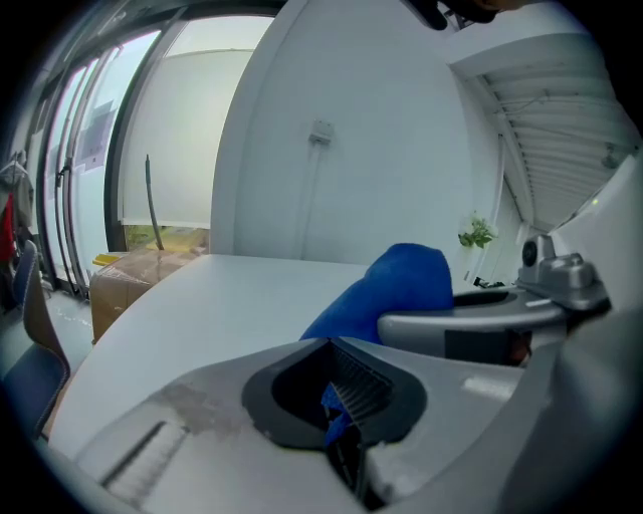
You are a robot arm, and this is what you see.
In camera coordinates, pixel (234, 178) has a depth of 45.2 cm.
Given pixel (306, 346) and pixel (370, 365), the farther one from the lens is pixel (306, 346).
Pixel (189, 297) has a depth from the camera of 22.4 cm.
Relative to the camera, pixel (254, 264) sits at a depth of 43.8 cm.
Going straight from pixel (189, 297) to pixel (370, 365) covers 32.1 cm.
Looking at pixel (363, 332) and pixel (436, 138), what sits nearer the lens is pixel (363, 332).
